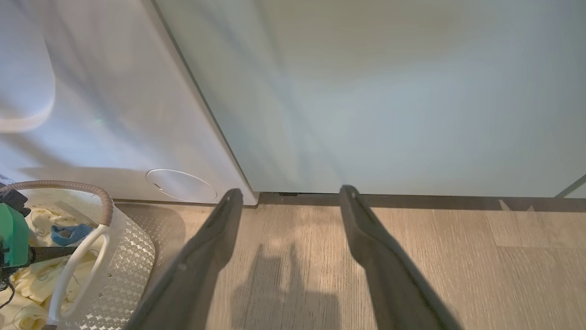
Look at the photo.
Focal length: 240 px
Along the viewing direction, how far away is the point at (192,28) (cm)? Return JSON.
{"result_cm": 16.5}
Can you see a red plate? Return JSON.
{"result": false}
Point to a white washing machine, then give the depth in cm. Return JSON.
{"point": [79, 110], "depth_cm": 24.8}
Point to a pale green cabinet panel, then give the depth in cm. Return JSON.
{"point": [370, 86], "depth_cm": 19.0}
